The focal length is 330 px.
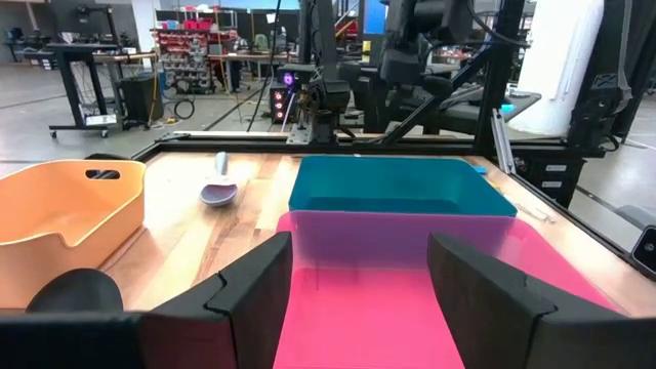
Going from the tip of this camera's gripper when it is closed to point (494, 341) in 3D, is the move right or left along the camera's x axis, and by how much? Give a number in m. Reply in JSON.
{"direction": "right", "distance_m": 0.025}

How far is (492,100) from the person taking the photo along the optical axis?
691 millimetres

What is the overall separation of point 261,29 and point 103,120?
73.92 inches

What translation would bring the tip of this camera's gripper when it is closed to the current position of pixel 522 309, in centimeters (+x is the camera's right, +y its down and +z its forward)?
(2.6, 0.4, -4.8)

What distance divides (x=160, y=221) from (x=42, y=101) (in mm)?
4071

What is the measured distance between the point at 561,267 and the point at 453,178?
24.2 centimetres

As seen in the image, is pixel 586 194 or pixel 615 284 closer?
pixel 615 284

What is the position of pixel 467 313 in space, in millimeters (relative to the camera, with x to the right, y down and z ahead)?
(34, 31, 81)

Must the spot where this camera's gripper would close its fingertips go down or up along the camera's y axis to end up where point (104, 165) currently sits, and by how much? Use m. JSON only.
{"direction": "up", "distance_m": 0.049}

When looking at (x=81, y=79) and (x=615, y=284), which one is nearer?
(x=615, y=284)

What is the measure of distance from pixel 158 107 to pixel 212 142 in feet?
9.804

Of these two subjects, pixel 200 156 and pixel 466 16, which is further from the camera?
pixel 200 156

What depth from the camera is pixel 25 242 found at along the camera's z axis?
0.896 feet

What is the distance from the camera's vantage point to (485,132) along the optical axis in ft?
2.325

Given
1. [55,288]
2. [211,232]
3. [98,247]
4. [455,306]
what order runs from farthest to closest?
[211,232] > [98,247] > [55,288] > [455,306]

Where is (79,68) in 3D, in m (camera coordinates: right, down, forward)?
(-2.305, -1.094, 3.006)

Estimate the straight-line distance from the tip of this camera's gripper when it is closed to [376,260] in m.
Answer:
0.270

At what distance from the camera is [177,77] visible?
12.014 ft

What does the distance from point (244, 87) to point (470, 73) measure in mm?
3641

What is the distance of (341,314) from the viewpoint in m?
0.313

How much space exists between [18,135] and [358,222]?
3.431 m

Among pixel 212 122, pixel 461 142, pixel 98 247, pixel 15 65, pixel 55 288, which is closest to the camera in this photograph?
pixel 55 288

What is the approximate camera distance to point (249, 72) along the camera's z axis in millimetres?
4028

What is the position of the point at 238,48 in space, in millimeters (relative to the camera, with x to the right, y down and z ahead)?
(-1026, -1538, 3658)

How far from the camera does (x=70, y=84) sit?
8.982ft

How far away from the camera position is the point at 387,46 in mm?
520

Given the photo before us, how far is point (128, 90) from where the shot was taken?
9.852 ft
